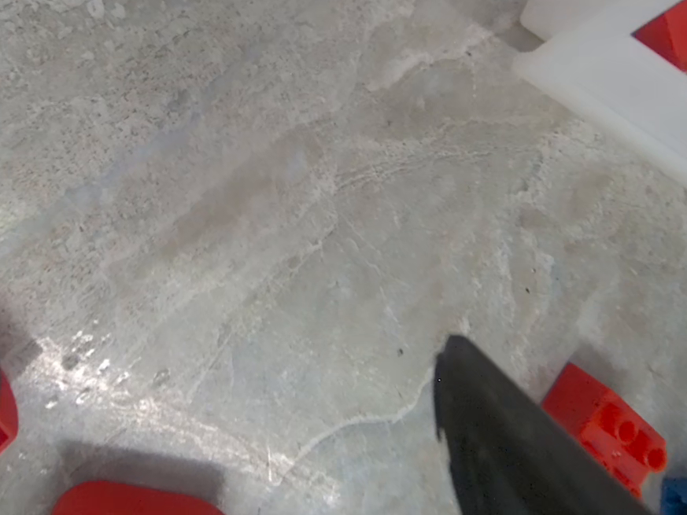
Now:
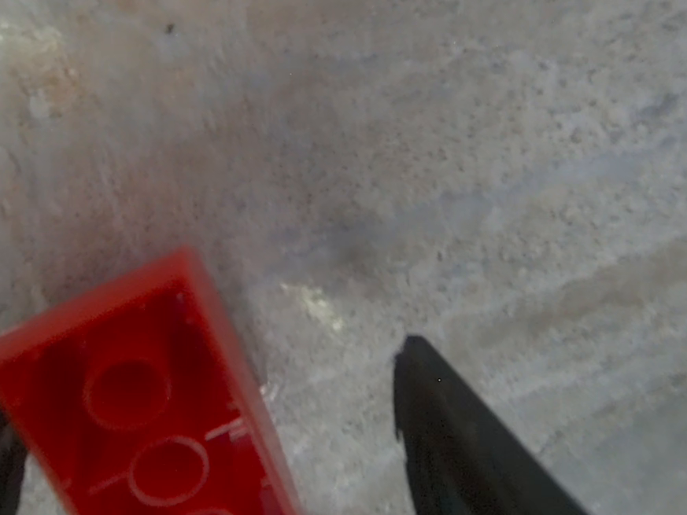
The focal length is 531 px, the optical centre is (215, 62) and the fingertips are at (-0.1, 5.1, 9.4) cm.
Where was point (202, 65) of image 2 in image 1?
out of view
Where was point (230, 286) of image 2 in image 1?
out of view
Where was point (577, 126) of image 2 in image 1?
[131, 126]
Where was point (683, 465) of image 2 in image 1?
[334, 323]
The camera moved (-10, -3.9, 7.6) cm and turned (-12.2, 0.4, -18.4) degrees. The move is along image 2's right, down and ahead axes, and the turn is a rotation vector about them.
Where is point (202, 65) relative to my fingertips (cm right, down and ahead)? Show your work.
Match in image 1: out of view, so can't triangulate
Depth ~ 9.2 cm
Right of the camera = (x - centre x) * depth / focal length = (202 - 215) * 9.2 / 531 = -0.2 cm
Down from the camera = (y - centre y) * depth / focal length = (65 - 62) * 9.2 / 531 = 0.1 cm
Offset = (right, down, depth) - fingertips = (-0.2, 0.1, 9.2) - (-0.1, 5.1, 9.4) = (-0.1, -5.0, -0.2) cm
Between the fingers? no
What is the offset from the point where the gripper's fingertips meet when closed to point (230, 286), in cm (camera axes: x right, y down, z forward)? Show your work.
Match in image 1: out of view, so can't triangulate
Depth ~ 10.3 cm
Right of the camera ~ 0.3 cm
Down from the camera ~ 4.1 cm
Offset = (right, down, depth) - fingertips = (0.3, 4.1, 10.3) - (-0.1, 5.1, 9.4) = (0.4, -1.0, 0.9) cm
Between the fingers? maybe
